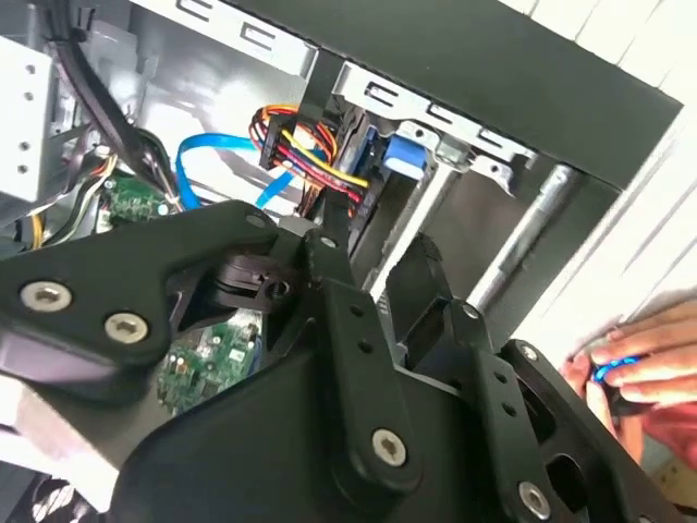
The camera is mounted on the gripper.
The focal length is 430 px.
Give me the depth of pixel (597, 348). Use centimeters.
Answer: 42.0
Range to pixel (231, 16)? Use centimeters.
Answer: 14.3
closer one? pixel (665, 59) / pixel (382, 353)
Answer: pixel (382, 353)
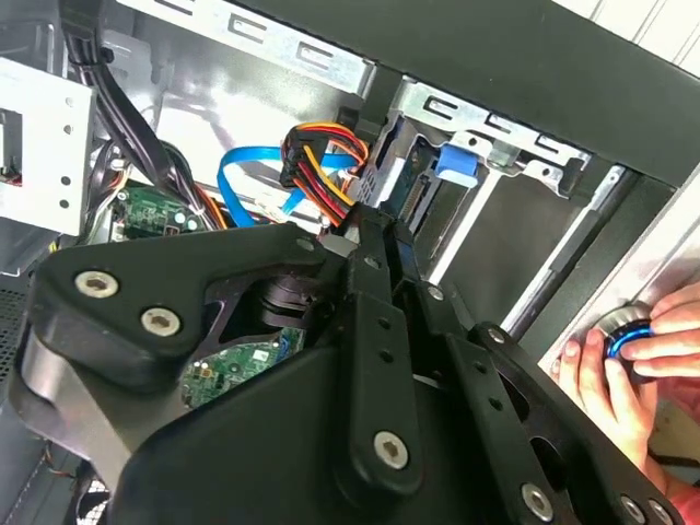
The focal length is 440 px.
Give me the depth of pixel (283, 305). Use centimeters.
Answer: 11.0
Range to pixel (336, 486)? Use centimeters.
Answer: 6.1
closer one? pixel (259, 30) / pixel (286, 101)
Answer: pixel (259, 30)
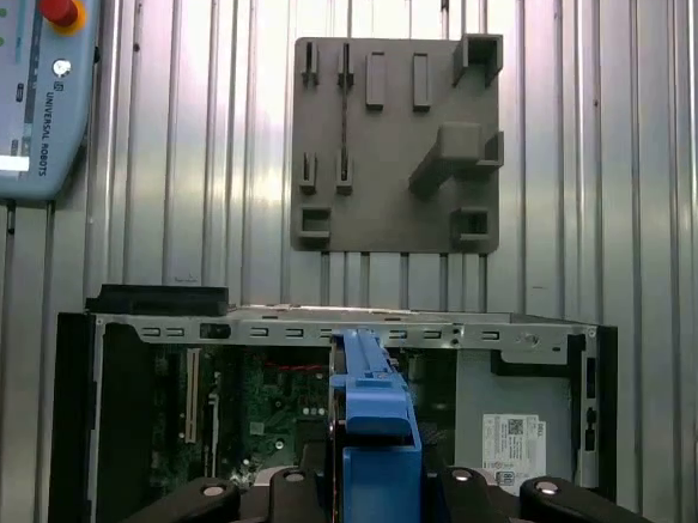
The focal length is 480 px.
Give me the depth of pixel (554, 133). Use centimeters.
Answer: 49.7
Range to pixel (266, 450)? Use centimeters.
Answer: 44.9
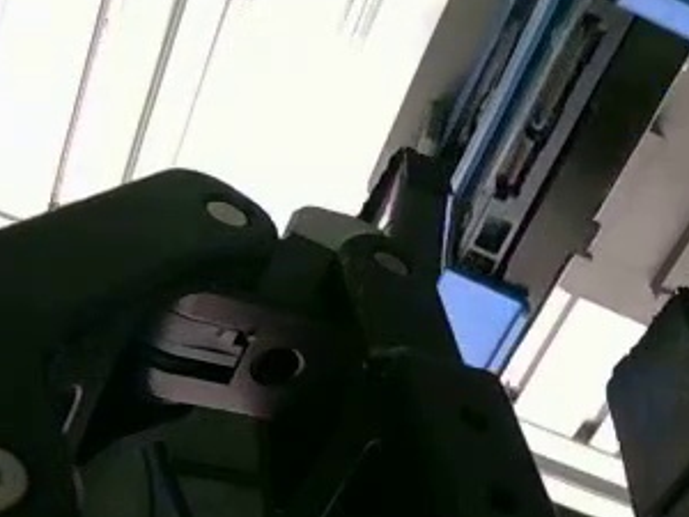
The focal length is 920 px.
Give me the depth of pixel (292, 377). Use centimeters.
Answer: 10.5
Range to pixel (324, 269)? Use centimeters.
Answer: 11.5
